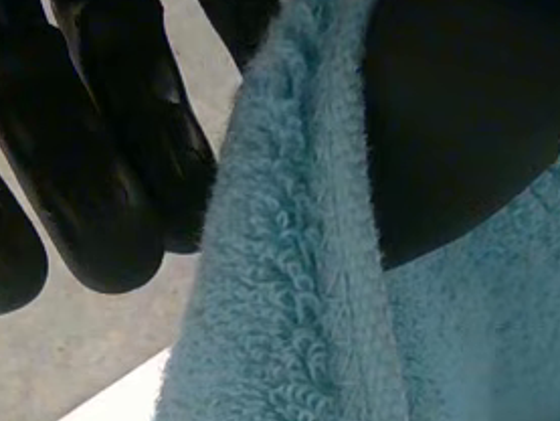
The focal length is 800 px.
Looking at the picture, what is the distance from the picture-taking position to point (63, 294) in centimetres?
65.0

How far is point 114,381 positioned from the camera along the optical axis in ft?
2.19

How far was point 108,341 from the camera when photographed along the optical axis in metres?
0.67

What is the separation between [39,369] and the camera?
0.64 m

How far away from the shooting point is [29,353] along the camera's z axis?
0.64 m
